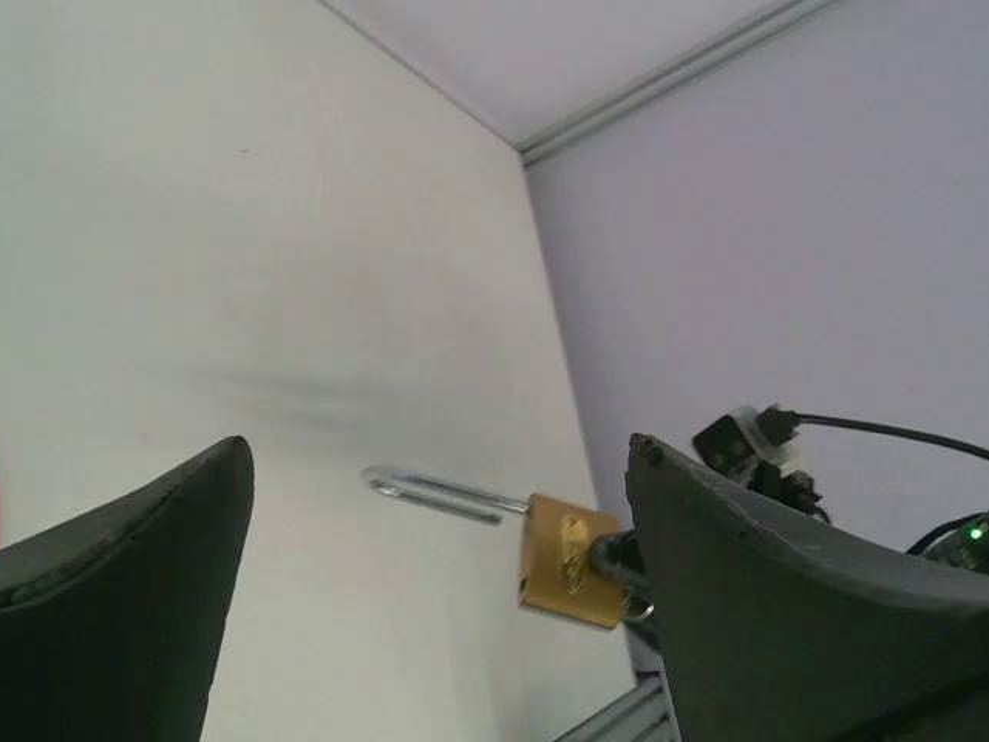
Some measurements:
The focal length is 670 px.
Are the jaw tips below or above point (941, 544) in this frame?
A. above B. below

A

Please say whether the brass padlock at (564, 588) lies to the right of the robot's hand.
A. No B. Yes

B

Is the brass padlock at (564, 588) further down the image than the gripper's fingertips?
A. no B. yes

B

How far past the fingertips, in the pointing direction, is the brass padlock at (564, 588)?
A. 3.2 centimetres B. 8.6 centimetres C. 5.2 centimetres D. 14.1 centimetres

A

